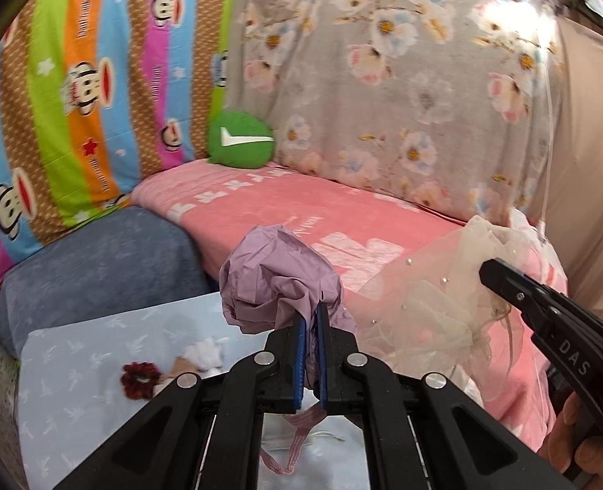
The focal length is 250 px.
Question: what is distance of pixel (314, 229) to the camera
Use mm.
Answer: 751

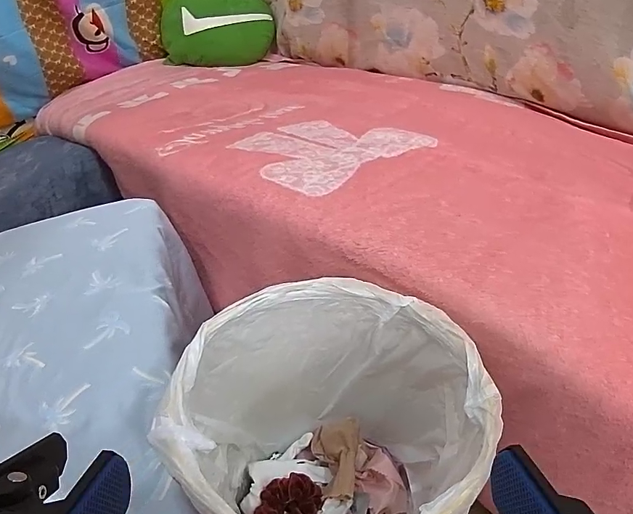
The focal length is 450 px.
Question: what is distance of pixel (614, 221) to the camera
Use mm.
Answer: 465

